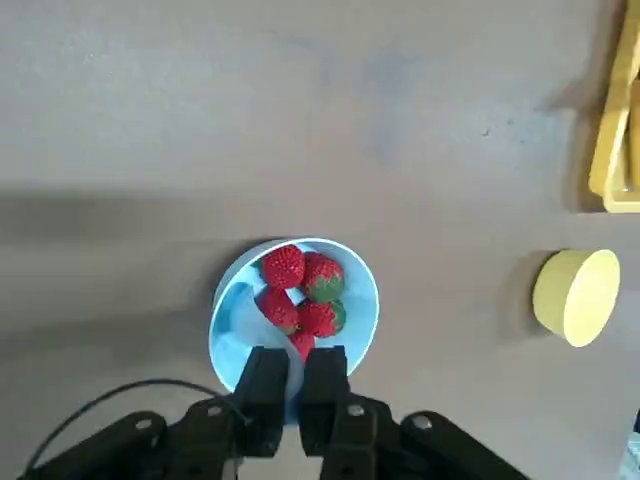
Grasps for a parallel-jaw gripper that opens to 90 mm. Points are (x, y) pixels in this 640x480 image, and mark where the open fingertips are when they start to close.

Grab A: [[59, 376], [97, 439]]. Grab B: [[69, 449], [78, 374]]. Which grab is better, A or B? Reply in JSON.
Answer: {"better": "A", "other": "slips"}

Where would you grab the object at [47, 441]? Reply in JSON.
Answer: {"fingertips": [[78, 385], [103, 415]]}

